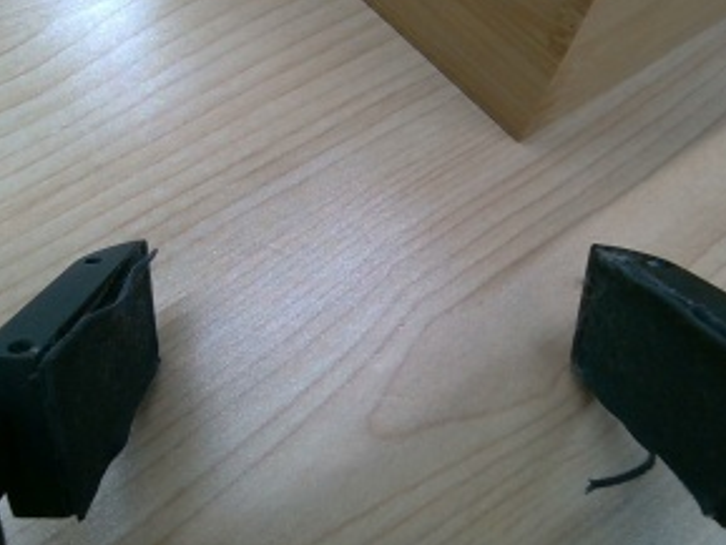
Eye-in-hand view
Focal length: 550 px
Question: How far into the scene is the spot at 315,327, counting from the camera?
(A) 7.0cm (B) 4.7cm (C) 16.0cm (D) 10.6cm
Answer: (D)

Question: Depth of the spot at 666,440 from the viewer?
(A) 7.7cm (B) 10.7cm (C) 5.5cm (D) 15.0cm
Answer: (A)

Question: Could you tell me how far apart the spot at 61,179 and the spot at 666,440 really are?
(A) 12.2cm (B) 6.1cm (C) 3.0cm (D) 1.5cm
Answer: (A)

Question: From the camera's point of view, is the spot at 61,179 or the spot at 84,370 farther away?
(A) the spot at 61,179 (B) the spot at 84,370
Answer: (A)

